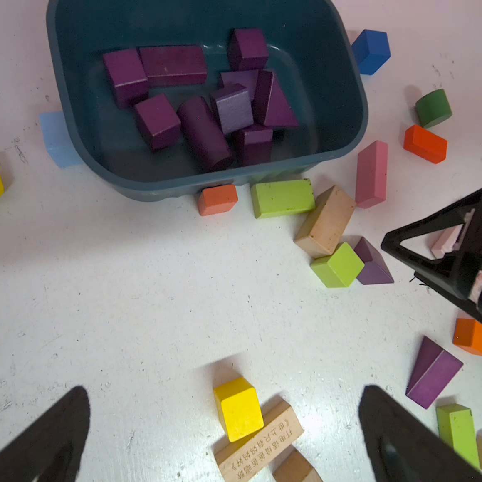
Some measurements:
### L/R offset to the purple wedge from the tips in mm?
Right by 210 millimeters.

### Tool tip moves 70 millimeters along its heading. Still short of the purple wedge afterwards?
Yes.

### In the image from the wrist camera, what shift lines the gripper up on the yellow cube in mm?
Right by 11 millimeters, then down by 113 millimeters.

